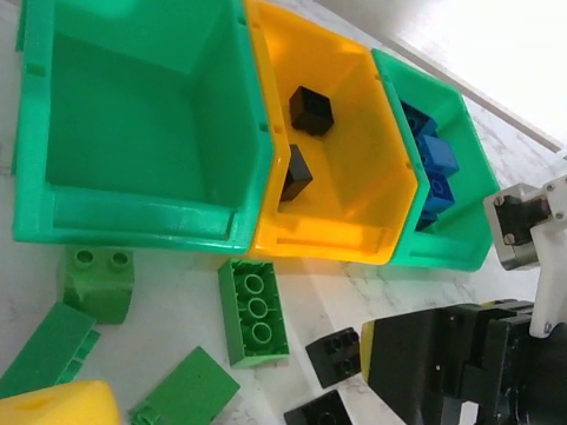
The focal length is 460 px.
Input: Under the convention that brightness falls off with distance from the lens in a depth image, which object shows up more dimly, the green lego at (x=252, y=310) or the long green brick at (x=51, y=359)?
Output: the green lego
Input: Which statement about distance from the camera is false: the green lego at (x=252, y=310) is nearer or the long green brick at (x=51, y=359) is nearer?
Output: the green lego is nearer
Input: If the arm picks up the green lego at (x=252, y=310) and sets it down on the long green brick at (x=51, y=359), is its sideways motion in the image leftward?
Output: yes
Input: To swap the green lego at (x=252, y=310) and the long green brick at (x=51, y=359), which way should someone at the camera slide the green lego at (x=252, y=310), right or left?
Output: left
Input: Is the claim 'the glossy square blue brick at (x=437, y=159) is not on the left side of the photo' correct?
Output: yes
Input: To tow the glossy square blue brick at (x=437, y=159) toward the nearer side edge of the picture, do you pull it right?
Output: yes
